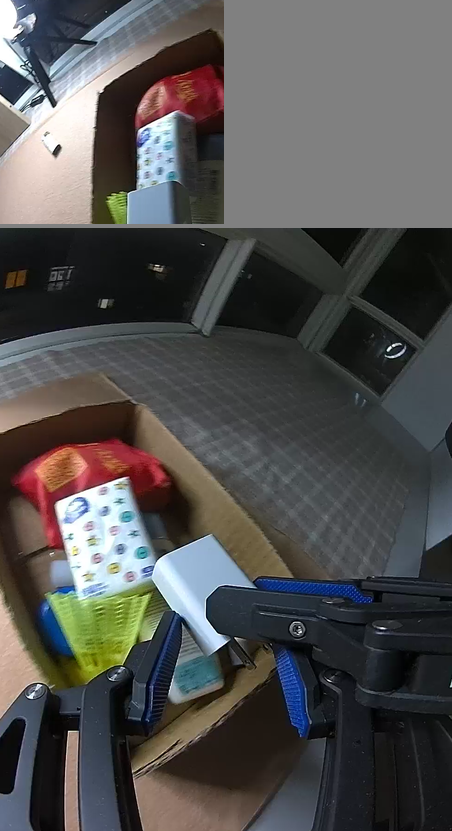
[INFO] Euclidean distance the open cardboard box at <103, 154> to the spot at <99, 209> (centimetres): 6.5
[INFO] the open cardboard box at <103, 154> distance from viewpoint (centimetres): 26.3
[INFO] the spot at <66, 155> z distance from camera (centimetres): 41.8
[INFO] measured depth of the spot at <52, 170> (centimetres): 42.8
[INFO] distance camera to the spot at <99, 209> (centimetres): 21.6
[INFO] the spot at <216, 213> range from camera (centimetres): 15.9
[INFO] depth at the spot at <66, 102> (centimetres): 53.2
